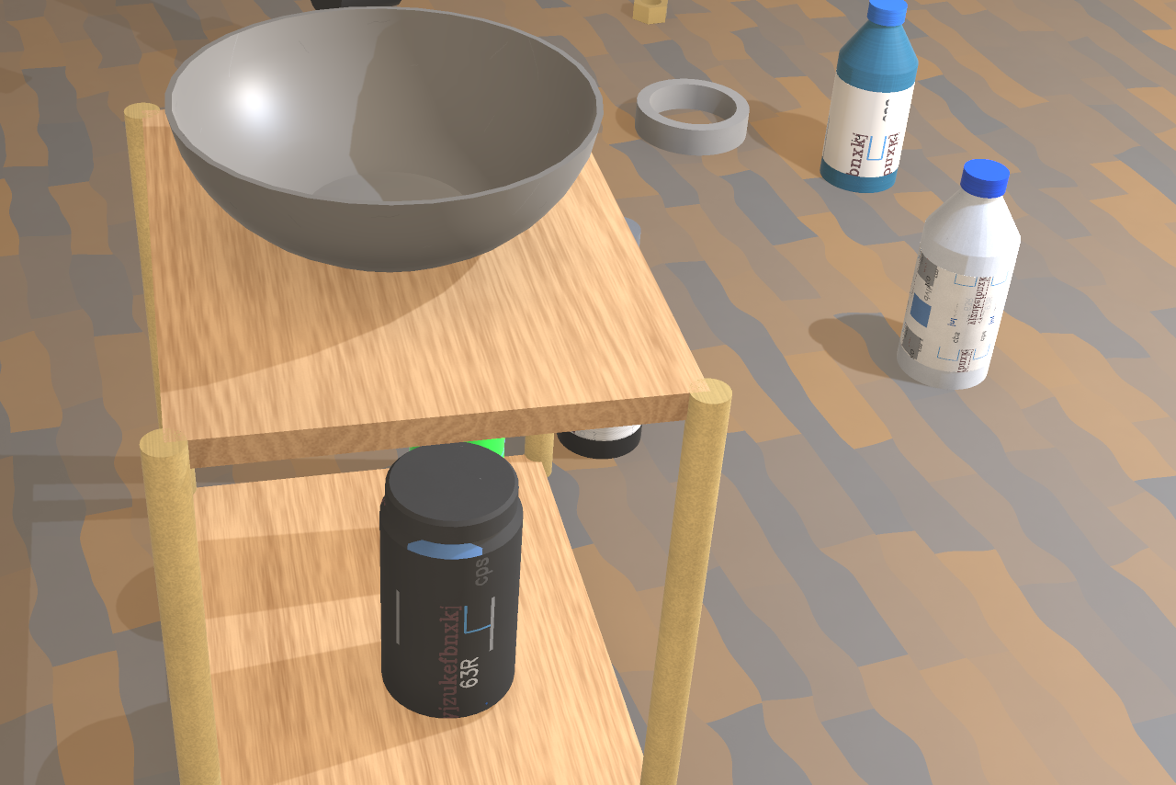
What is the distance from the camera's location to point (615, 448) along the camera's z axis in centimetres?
107.8

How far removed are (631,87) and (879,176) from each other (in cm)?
26.3

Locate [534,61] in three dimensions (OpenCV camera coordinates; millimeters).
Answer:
(-26, -161, 811)

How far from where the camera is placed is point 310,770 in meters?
0.84

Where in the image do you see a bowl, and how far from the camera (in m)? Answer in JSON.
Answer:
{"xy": [384, 132], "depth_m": 0.830}

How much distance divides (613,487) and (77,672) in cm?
34.3

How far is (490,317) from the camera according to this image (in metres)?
0.73

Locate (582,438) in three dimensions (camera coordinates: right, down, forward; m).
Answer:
(-0.003, 0.030, 1.074)

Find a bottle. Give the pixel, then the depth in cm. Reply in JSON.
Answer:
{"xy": [870, 102], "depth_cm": 134.1}

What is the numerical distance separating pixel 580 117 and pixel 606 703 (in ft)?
1.03

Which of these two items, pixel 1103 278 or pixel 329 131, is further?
pixel 1103 278

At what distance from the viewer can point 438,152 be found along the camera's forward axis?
2.709 feet

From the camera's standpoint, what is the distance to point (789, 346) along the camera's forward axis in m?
1.20

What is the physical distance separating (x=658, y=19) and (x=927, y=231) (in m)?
0.59

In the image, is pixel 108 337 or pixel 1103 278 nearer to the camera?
pixel 108 337

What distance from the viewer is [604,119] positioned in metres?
1.47

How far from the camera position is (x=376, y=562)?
968mm

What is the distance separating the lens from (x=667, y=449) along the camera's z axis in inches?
43.06
